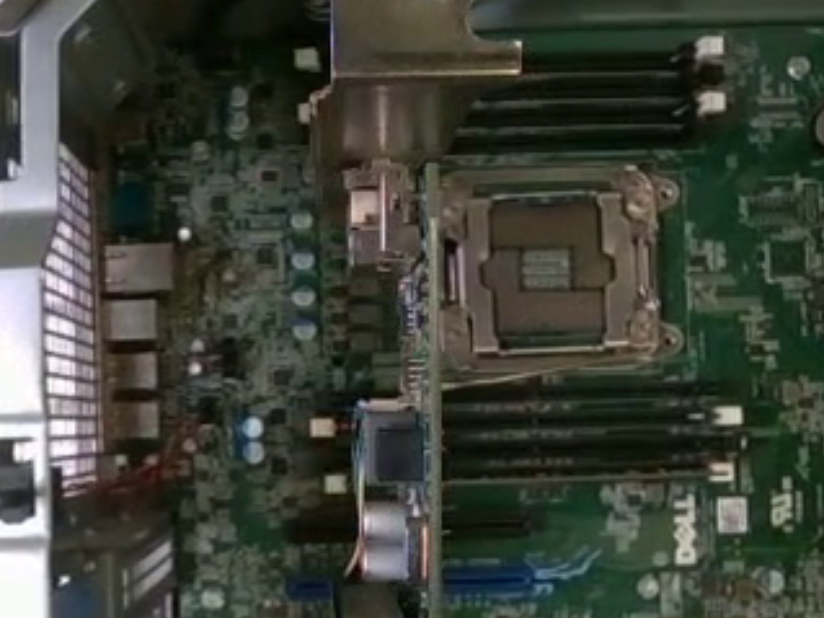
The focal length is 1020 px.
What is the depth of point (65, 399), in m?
0.306
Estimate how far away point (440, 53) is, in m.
0.147
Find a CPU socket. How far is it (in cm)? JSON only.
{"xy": [554, 252], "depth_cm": 38.2}
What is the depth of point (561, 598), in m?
0.384
